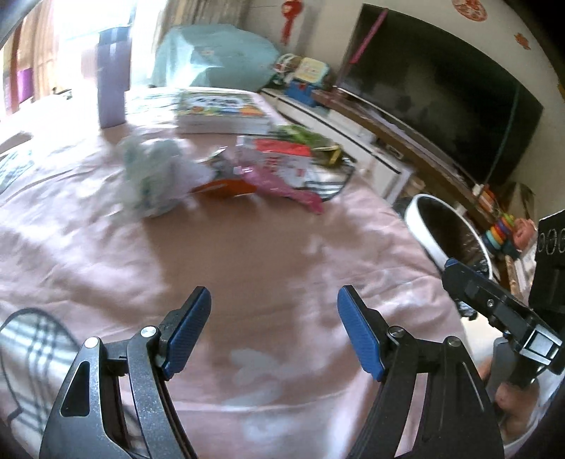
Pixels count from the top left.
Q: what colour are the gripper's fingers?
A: black
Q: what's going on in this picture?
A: a black two-fingered gripper is held over a cloth-covered table with a crumpled plastic bag, some colourful wrappers and a box on it, with a big dark screen in the background.
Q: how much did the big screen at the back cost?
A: i can't tell its price from a photo.
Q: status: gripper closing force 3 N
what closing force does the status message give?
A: it gives a closing force of 3 N.
Q: What depth does the camera see the orange scrap located at (x=226, y=187) at?
A: Roughly 20.4 centimeters.
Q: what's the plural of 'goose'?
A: geese
Q: What is the distance between the orange scrap located at (x=226, y=187) and the spot at pixel (x=181, y=143), measured point to point?
A: Roughly 13.9 centimeters in a straight line.
Q: Determine the distance from the crumpled pale bag located at (x=151, y=176) to the pink wrapper located at (x=282, y=187).
A: ~13.1 centimeters
